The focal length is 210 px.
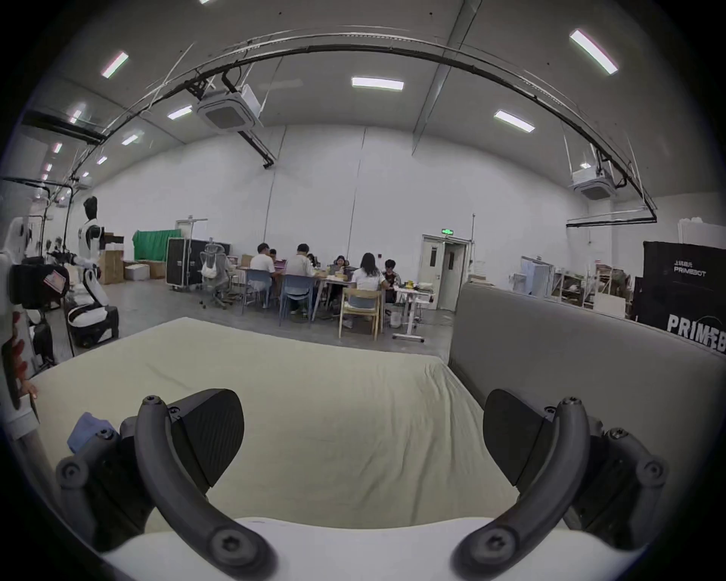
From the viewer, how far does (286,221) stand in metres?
5.805

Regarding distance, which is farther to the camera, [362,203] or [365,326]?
[362,203]

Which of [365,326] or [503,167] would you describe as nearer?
[365,326]

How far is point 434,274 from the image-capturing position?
239.16 inches

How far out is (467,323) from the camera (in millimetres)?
1072

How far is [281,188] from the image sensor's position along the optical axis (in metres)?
5.685

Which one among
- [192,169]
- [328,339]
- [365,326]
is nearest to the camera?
[328,339]

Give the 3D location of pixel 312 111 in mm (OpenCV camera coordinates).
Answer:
(-1487, -5248, 4770)

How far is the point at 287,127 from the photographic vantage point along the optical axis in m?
5.408

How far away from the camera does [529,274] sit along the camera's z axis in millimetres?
6026

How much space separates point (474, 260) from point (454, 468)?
21.240ft

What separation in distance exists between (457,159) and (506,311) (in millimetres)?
6846

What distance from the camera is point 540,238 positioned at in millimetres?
5856

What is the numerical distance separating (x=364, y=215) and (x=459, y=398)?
561.5 centimetres

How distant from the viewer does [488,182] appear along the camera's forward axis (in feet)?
18.461

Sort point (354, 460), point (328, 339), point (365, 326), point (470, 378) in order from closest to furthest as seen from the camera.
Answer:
point (354, 460) → point (470, 378) → point (328, 339) → point (365, 326)

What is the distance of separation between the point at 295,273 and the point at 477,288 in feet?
8.840

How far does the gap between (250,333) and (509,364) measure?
1487mm

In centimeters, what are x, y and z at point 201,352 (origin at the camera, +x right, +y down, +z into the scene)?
(-85.6, 32.6, 90.4)

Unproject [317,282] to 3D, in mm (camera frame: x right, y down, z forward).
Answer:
(-763, -141, 3591)

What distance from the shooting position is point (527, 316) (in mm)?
602

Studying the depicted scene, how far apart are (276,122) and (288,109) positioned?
0.877 m

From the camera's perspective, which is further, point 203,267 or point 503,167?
point 503,167
